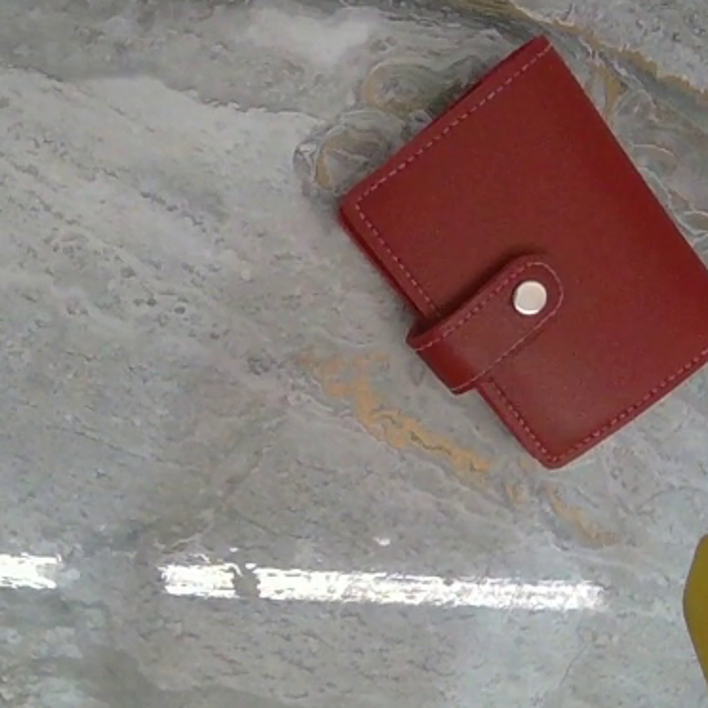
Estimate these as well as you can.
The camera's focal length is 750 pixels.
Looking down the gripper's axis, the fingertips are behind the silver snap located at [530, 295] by 12 cm.
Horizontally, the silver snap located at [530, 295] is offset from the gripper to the right.
